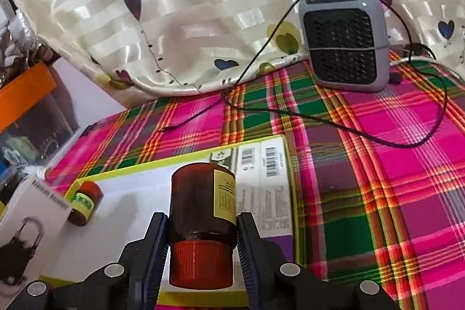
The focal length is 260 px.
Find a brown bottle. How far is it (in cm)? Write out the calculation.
Pixel: (203, 236)
Edges: (169, 226), (235, 226)
Size in pixels = 235 - 169 = 66 px
Real size ≈ 2.9 cm
Depth = focal length × real size / size in pixels = 260 × 2.9 / 66 = 11.4 cm
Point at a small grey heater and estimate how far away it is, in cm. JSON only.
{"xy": [344, 18], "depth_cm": 25.2}
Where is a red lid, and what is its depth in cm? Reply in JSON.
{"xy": [201, 263], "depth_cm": 9.9}
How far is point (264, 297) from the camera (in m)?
0.070
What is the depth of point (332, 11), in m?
0.258
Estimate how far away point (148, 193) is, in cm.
30.2
